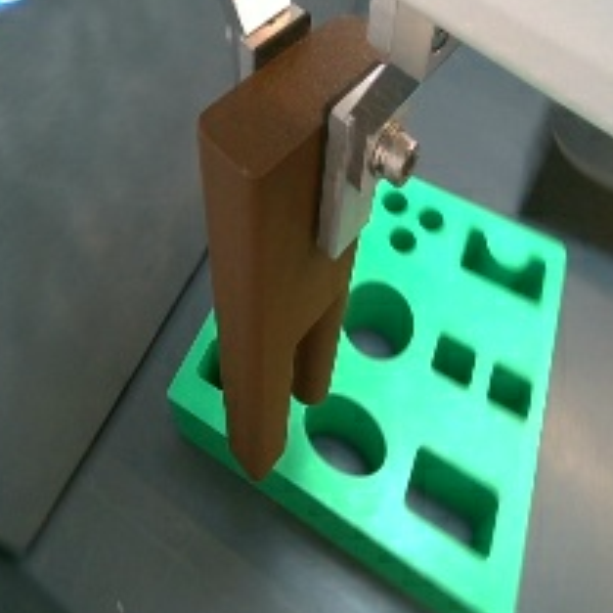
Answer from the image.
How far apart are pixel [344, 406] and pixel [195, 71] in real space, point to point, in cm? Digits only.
27.2
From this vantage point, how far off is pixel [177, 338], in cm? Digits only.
38.7
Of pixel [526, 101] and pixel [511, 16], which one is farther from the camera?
pixel [526, 101]
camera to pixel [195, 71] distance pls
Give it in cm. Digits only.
42.1
